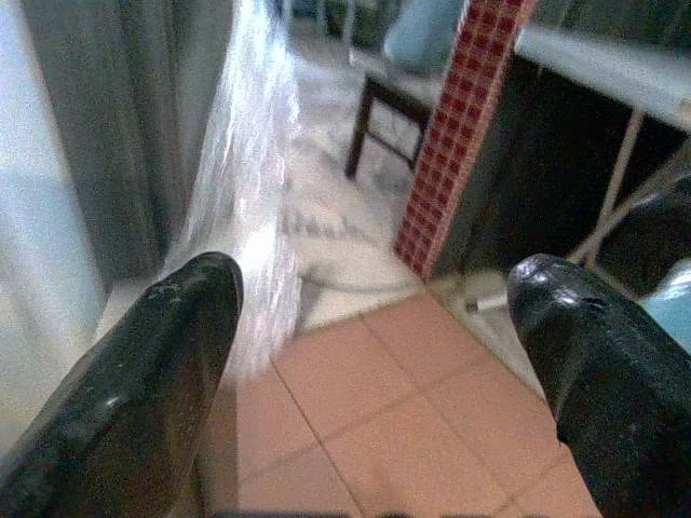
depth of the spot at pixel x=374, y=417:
93.0 cm
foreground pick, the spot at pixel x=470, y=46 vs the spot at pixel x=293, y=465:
The spot at pixel x=293, y=465
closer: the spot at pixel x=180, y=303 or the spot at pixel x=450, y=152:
The spot at pixel x=180, y=303
